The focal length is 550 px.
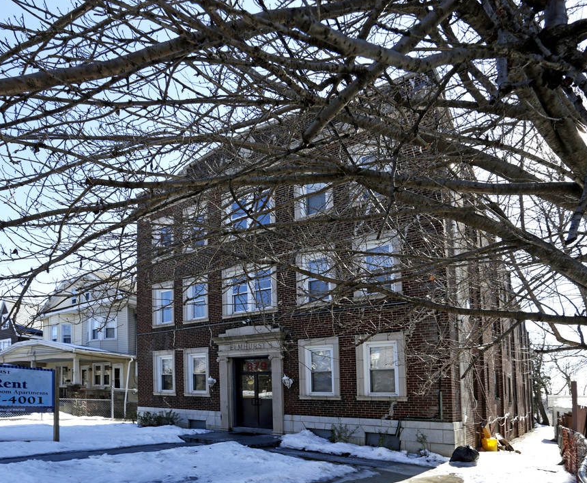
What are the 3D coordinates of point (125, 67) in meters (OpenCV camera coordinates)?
(-1.21, -1.26, 3.98)

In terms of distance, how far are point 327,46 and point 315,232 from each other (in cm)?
407

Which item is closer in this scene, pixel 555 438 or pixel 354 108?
pixel 354 108

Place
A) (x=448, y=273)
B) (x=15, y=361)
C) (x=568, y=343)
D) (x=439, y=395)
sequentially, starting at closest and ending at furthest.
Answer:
(x=568, y=343), (x=448, y=273), (x=439, y=395), (x=15, y=361)

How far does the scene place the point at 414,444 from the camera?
15.2 meters

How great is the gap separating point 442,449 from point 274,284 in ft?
23.7

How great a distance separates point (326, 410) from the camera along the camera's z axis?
17.4 meters

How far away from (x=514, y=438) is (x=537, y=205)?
1791 centimetres

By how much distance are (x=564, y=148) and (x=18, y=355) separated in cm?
3459

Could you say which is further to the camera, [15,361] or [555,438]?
[15,361]

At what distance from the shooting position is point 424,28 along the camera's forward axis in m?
4.42

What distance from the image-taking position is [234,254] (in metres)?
6.03

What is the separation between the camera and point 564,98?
589 centimetres

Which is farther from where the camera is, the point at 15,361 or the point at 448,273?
the point at 15,361

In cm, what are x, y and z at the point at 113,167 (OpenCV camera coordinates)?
(-166, -68, 507)

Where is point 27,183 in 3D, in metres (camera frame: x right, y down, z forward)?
(-2.54, -0.55, 5.25)

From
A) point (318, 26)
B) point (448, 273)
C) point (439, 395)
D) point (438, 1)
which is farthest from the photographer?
point (439, 395)

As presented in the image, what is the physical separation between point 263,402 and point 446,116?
46.2 ft

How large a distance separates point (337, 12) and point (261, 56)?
102 centimetres

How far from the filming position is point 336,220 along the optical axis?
228 inches

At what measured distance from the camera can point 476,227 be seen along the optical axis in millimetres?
5962

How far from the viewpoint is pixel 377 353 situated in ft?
54.4

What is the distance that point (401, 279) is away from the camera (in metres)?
5.81
